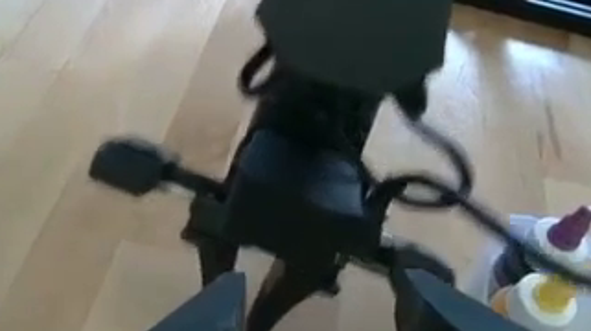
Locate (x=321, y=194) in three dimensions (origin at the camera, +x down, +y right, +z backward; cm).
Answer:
(1.1, 0.9, -23.3)

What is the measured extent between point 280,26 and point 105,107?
0.26m

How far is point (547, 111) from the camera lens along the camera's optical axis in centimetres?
53.2

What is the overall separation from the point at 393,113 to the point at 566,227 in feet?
0.71

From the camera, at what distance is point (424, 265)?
0.29 m

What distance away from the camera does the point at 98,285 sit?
338 millimetres

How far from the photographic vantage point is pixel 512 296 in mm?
280

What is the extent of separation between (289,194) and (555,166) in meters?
0.33

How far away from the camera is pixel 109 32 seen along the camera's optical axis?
1.588 feet

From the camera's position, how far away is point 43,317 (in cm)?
31.9

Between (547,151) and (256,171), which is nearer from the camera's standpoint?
(256,171)

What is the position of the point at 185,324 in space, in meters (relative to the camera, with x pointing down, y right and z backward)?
(0.022, -0.015, -0.079)

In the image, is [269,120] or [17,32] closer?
[269,120]

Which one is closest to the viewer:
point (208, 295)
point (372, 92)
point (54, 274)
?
point (208, 295)

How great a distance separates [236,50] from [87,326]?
0.27 meters

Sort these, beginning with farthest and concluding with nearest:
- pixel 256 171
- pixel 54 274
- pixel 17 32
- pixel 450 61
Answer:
pixel 450 61 > pixel 17 32 > pixel 54 274 > pixel 256 171

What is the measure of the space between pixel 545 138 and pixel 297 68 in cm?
36.3

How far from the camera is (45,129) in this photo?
1.326 ft

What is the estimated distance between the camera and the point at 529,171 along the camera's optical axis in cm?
47.9

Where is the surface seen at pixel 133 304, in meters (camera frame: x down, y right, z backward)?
(0.080, -0.094, -0.336)

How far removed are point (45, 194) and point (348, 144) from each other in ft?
0.69

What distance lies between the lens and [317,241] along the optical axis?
9.32 inches

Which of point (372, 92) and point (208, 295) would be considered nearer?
point (208, 295)
